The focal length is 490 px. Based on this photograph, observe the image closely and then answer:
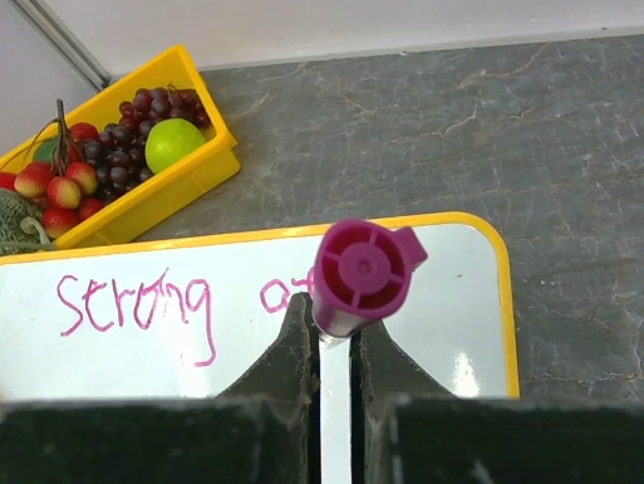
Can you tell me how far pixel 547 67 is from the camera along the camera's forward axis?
1.648ft

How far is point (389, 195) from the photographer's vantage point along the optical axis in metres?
0.489

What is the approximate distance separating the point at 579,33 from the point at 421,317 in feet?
1.439

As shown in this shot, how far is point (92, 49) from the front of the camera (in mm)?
845

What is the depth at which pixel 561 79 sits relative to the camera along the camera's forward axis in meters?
0.486

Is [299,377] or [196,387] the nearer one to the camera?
[299,377]

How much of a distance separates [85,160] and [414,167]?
40.1cm

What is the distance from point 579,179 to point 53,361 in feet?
1.428

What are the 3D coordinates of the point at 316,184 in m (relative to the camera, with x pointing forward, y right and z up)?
(0.535, -0.005, 0.062)

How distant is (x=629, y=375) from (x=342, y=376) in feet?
0.702

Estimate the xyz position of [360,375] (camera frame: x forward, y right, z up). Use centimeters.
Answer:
(9.5, 0.8, -2.6)

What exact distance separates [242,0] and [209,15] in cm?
6.9

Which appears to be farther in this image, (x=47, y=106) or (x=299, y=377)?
(x=47, y=106)

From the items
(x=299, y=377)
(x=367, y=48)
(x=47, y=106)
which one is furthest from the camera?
(x=47, y=106)

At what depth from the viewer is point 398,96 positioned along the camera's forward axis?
560mm

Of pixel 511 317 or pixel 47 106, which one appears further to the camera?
pixel 47 106

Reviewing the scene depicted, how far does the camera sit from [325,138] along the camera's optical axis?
56.8 cm

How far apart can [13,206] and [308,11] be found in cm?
42.3

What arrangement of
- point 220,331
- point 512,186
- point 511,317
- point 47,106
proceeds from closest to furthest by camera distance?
1. point 511,317
2. point 220,331
3. point 512,186
4. point 47,106

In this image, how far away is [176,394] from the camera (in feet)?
0.979

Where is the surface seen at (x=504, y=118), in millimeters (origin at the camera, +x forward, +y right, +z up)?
(487, 184, 124)

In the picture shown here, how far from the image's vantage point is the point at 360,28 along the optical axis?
0.629 m

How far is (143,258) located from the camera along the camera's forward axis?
30.5 cm
